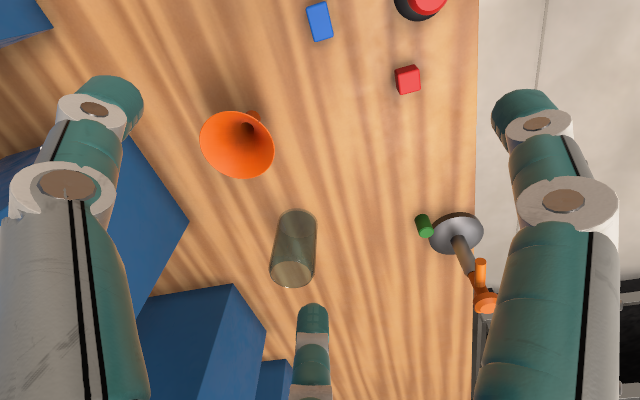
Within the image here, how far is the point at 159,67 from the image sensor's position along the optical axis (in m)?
0.448

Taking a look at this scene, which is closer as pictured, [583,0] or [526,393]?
[526,393]

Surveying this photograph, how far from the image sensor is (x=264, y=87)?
461 mm

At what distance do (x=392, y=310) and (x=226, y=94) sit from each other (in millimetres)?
640

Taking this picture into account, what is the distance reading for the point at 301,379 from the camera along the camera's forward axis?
13.3cm

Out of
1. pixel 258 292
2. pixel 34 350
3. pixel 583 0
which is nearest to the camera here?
pixel 34 350

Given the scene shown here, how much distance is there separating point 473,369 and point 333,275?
270.2 centimetres

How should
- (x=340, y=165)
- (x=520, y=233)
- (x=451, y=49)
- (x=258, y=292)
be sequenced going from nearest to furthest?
(x=520, y=233)
(x=451, y=49)
(x=340, y=165)
(x=258, y=292)

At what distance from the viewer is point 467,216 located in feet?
1.915

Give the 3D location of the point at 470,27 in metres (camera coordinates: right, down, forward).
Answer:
(0.199, -0.228, 0.407)

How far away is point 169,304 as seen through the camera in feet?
2.437

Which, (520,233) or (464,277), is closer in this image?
(520,233)

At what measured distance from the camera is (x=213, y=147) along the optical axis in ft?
1.404

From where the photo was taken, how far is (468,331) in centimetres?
84.1

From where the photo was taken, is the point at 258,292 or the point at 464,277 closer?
the point at 464,277

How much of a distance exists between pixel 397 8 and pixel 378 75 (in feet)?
0.279

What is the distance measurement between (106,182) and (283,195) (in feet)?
1.672

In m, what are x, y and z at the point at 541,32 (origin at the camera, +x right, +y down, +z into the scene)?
(0.814, -0.615, 1.134)

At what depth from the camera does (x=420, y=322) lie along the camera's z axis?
2.695 ft

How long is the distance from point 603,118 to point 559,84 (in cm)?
28.6

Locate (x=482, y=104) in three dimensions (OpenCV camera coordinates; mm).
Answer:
(684, -402, 1299)

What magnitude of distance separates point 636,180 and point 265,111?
1917 mm

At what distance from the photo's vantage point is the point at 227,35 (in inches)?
16.57
